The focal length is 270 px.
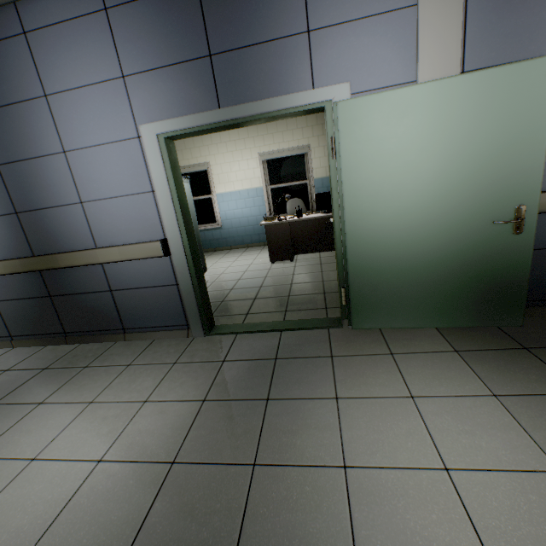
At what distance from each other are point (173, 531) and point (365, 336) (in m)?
2.01

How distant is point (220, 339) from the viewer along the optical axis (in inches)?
117

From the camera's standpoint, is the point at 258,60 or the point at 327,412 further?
the point at 258,60

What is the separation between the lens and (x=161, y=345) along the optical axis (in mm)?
3029

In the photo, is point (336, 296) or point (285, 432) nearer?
point (285, 432)

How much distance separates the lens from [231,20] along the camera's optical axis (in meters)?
2.18

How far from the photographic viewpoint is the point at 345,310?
110 inches

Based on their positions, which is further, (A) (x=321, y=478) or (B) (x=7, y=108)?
(B) (x=7, y=108)

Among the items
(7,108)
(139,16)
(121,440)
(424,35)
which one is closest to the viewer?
(121,440)

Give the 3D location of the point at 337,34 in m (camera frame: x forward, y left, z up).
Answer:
(2.12, -0.50, 1.85)

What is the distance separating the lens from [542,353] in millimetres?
2070

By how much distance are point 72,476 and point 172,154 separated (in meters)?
2.58

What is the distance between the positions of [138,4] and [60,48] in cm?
82

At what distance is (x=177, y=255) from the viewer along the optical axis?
9.27ft

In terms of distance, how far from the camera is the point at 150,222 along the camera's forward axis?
2.79 meters

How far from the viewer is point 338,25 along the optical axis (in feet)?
6.88

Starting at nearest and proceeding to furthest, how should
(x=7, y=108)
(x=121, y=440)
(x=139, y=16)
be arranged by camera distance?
(x=121, y=440)
(x=139, y=16)
(x=7, y=108)

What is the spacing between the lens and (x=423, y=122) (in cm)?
208

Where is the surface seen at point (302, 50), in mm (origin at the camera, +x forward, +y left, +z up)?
(2178, -235, 1773)

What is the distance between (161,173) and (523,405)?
3258 millimetres

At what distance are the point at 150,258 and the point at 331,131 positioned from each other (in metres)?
2.13

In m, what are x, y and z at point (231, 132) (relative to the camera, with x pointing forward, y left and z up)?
(7.06, 1.07, 3.63)

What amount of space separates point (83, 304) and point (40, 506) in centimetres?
217
